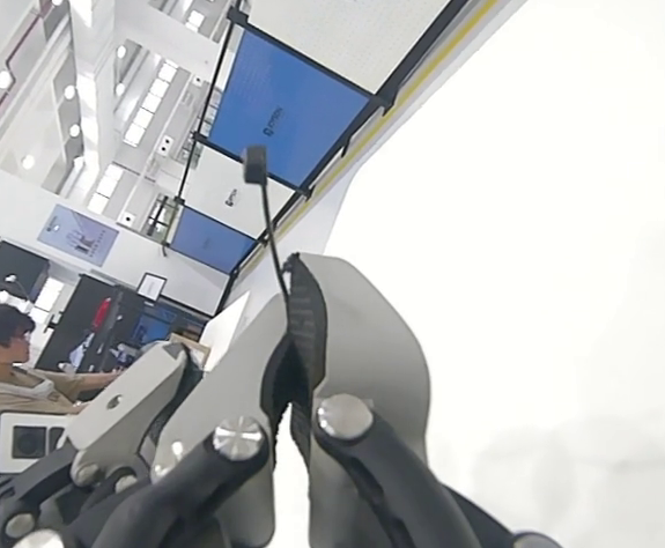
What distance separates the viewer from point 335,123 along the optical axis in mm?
3483

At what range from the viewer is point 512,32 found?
461 millimetres

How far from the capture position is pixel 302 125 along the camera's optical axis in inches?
141.10

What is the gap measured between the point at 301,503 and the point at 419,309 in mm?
190

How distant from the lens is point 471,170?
0.417 metres

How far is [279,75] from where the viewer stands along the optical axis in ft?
10.699

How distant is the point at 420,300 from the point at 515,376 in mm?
138

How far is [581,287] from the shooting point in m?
0.255

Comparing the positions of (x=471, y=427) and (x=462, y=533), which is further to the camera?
(x=471, y=427)

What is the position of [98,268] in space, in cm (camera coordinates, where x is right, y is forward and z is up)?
(-198.0, 434.7, 4.1)

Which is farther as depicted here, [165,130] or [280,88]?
[165,130]

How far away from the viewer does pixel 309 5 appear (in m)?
2.805

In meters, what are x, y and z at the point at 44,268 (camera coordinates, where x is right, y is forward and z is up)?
(-2.414, 4.246, 0.041)

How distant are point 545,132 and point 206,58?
21.736 feet

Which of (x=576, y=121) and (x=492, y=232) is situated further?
(x=492, y=232)

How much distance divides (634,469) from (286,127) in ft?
11.949

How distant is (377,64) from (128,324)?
2665 millimetres

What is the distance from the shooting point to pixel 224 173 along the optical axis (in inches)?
165.17

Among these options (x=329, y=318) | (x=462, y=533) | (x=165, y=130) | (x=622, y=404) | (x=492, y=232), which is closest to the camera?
(x=462, y=533)

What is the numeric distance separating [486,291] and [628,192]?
9.5cm

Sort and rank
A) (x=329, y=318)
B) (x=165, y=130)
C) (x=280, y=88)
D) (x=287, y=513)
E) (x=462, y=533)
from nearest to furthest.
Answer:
(x=462, y=533) < (x=329, y=318) < (x=287, y=513) < (x=280, y=88) < (x=165, y=130)

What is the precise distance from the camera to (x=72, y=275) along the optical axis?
174.82 inches

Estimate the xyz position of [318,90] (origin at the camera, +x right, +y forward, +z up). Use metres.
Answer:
(-0.077, 3.280, 1.120)
